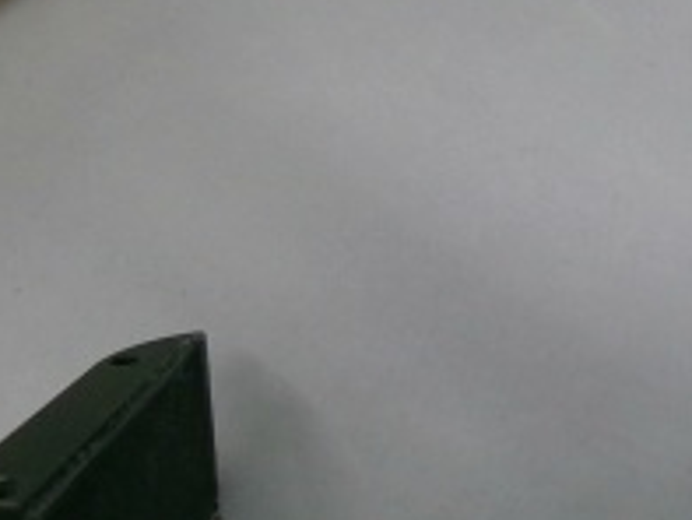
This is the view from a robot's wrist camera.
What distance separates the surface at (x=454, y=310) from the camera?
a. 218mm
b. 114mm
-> b. 114mm
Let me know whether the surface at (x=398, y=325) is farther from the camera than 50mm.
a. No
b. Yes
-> b. Yes
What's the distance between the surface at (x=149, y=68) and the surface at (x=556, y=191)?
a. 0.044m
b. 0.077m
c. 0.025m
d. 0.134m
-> b. 0.077m
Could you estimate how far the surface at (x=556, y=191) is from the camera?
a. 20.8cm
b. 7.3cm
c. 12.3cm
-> c. 12.3cm
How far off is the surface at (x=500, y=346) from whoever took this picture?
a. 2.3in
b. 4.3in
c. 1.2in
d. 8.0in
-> b. 4.3in
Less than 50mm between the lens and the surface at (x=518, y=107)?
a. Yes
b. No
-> b. No
